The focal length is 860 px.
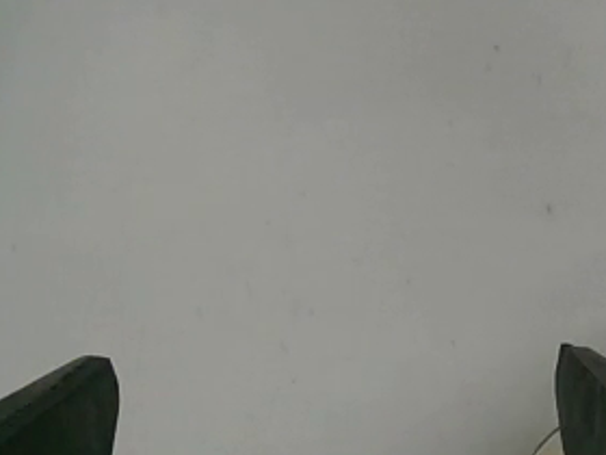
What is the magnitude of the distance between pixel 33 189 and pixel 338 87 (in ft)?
0.574

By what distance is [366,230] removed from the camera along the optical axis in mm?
328

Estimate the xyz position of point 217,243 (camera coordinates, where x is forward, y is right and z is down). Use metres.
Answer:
(0.366, -0.036, 0.007)

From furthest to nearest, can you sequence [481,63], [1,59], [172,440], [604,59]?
[1,59], [172,440], [481,63], [604,59]

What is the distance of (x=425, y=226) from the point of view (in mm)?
315

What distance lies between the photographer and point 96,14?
39.6cm

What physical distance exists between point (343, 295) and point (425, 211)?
0.159ft

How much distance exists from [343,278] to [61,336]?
0.161 metres

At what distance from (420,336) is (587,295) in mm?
65

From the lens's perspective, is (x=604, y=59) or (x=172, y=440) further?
(x=172, y=440)

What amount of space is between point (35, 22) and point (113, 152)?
78 millimetres

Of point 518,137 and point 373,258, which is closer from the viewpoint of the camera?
point 518,137

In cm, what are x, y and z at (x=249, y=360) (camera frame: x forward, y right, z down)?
(36.1, -2.2, 5.6)

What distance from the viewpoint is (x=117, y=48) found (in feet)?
1.279

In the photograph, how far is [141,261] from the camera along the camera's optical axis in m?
0.390

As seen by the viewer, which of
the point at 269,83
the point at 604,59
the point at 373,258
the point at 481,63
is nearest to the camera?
the point at 604,59

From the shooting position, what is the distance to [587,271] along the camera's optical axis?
0.283 metres

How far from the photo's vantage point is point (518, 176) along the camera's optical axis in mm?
295

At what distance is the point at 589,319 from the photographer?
284 millimetres

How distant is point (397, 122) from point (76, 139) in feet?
0.542

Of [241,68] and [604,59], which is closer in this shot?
[604,59]

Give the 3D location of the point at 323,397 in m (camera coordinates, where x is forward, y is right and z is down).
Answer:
(0.342, 0.009, 0.068)

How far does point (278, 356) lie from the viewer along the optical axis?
1.158 ft
